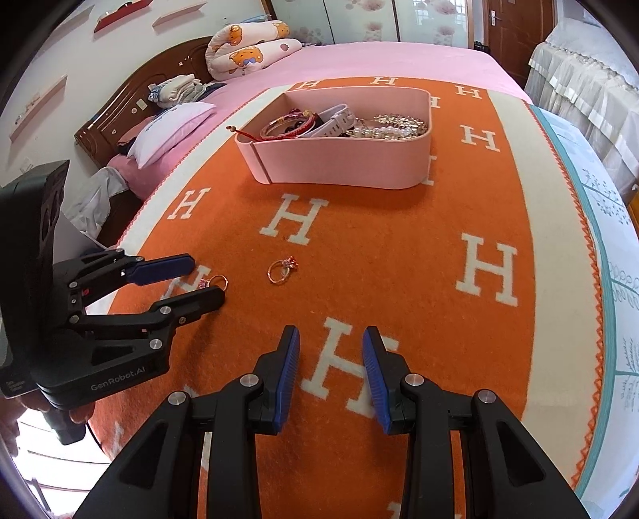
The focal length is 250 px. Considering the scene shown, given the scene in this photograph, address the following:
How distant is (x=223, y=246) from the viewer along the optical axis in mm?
219

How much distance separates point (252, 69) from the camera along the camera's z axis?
1.30 meters

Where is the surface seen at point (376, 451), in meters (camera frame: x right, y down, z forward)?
(0.028, 0.107, 0.119)

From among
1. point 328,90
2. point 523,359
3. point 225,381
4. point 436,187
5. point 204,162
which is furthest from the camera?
point 204,162

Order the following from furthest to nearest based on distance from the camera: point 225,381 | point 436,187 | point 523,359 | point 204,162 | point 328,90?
1. point 204,162
2. point 328,90
3. point 436,187
4. point 225,381
5. point 523,359

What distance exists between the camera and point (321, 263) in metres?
0.19

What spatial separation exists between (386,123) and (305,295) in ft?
0.79

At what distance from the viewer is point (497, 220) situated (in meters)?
0.18

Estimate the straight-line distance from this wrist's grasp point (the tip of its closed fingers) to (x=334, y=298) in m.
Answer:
0.05

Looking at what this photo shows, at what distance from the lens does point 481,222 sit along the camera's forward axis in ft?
0.59

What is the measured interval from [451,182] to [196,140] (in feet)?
3.12

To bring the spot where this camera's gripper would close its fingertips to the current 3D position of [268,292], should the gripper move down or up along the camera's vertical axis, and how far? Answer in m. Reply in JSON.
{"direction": "up", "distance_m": 0.023}

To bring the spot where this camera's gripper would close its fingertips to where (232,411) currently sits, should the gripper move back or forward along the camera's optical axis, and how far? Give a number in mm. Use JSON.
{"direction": "back", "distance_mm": 66}

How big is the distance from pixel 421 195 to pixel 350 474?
0.742ft

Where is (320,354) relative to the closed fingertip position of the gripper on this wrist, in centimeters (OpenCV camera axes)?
(-0.8, 1.6, 2.7)

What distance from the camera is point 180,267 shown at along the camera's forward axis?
0.19 meters

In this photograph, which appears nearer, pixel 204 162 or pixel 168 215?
pixel 168 215

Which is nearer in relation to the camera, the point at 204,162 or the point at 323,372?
the point at 323,372

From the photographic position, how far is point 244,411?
0.07 m

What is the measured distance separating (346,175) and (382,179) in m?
0.03

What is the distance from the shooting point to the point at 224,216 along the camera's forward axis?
0.24m

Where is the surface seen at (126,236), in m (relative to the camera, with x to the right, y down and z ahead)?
(-0.309, -0.057, 0.275)

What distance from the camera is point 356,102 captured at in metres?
0.26

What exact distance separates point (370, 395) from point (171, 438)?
117 mm

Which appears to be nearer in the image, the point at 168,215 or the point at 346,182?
the point at 346,182

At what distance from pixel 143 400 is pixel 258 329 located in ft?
0.47

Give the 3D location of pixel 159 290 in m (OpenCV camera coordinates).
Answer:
(-0.177, 0.017, 0.210)
